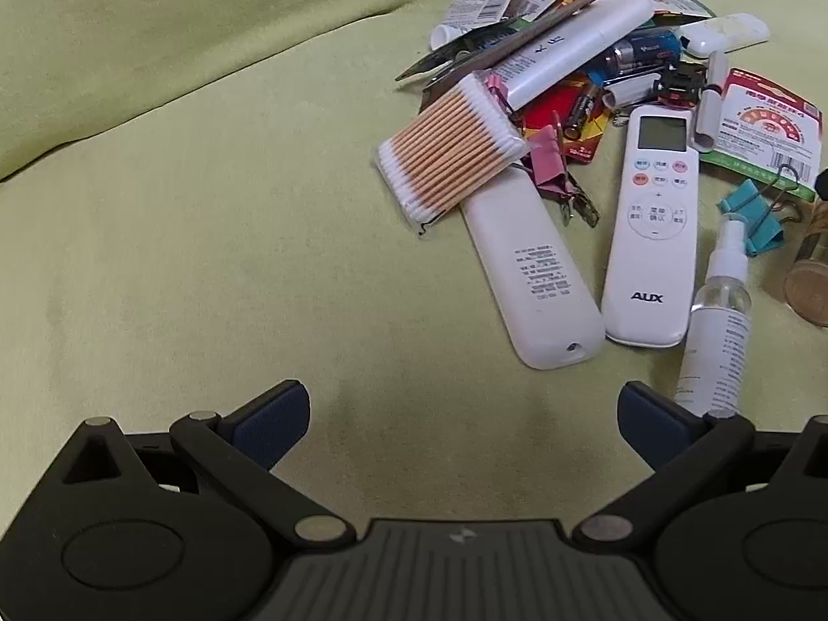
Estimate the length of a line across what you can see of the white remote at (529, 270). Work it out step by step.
Real size ~ 4.4 cm
Edge pixels: (489, 287), (570, 254)
Size in the image = sqrt((570 - 489)**2 + (287 - 254)**2) = 87 px
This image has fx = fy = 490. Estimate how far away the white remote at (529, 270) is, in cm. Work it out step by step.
Distance = focal length * real size / size in the image = 490 * 4.4 / 87 = 24.8 cm
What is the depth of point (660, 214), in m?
0.246
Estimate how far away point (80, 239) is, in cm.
28.1
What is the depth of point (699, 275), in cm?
23.5
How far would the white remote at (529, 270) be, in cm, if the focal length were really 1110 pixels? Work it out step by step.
Distance = focal length * real size / size in the image = 1110 * 4.4 / 87 = 56.1 cm
